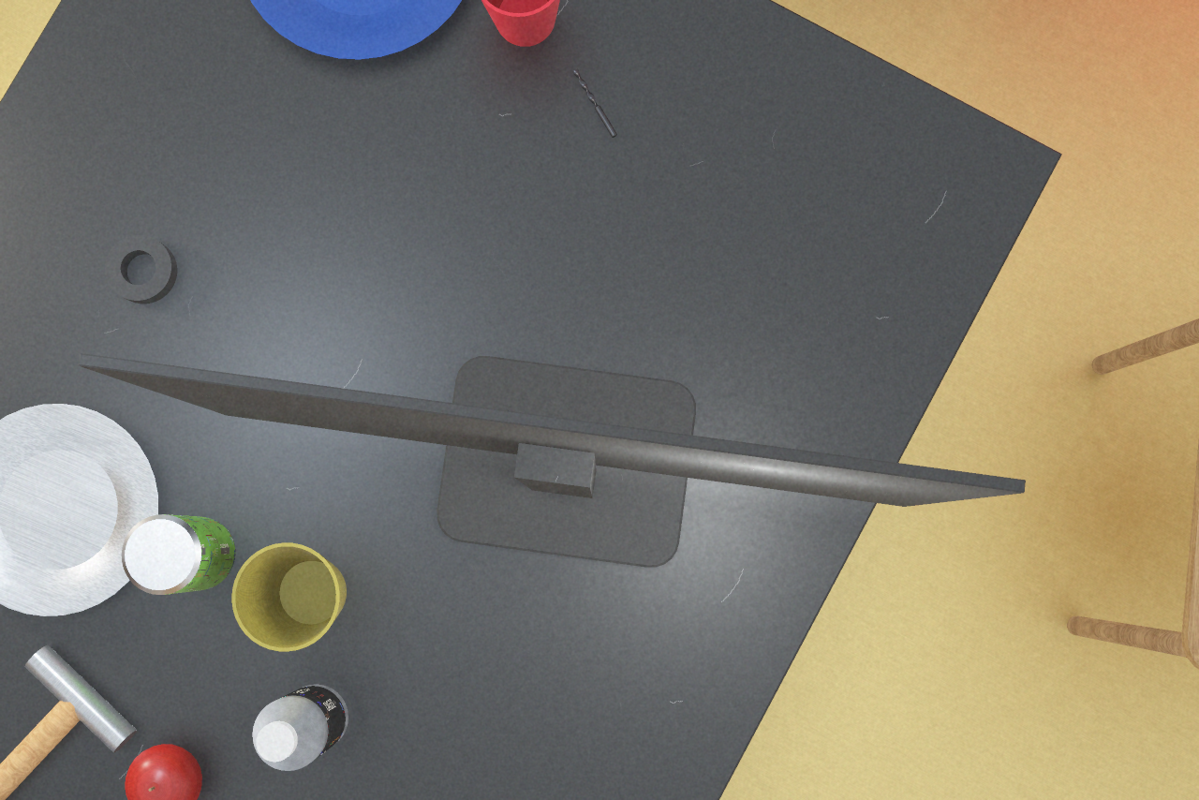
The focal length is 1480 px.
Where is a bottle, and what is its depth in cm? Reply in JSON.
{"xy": [300, 727], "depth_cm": 118.6}
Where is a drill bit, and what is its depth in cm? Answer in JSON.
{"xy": [597, 106], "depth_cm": 137.0}
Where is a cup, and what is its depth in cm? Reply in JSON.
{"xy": [288, 597], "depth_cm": 133.0}
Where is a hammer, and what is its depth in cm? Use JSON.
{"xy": [62, 718], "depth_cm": 129.9}
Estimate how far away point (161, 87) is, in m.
1.379
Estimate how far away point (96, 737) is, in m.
1.322
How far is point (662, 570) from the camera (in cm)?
133.5
